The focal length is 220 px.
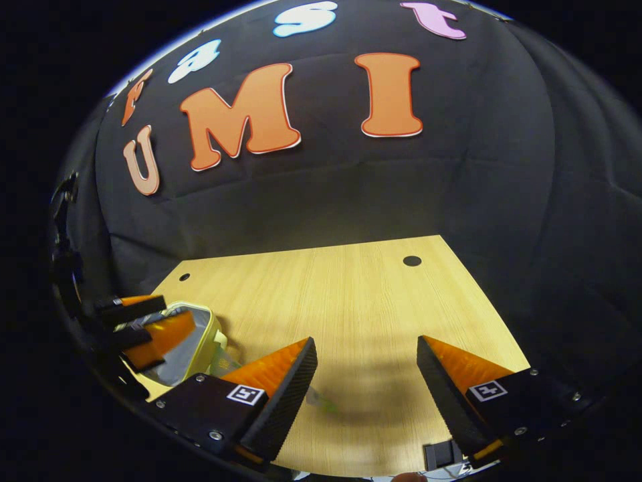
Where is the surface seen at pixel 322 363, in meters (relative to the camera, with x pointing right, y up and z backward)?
(-0.007, -0.248, -0.333)

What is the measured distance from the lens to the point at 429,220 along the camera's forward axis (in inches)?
24.54

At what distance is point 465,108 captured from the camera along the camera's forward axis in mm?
377

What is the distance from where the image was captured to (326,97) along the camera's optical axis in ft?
1.406

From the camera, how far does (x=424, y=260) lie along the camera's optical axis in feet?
1.803

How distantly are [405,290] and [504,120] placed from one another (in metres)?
0.609

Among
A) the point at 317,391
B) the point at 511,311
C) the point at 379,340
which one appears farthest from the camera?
the point at 511,311

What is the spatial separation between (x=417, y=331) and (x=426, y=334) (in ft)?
0.067

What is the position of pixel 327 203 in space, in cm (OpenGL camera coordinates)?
(1.7, 12.4, -62.9)

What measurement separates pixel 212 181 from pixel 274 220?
10.19 inches

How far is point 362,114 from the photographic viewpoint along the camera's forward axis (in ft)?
1.476

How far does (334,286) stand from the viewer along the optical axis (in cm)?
53.2

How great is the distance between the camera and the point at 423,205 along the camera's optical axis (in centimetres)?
59.4

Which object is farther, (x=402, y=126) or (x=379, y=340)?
(x=402, y=126)

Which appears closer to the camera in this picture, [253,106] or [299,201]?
[253,106]

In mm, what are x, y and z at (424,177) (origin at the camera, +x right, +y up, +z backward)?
(287, 208, -536)

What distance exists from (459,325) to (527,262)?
385 mm

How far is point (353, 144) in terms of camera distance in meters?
0.506

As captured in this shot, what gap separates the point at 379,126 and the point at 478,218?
0.455m

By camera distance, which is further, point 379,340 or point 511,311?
point 511,311

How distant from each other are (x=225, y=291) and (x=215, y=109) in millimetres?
608

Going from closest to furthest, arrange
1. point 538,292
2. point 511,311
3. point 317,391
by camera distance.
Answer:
point 317,391, point 538,292, point 511,311

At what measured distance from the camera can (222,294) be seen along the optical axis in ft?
1.940
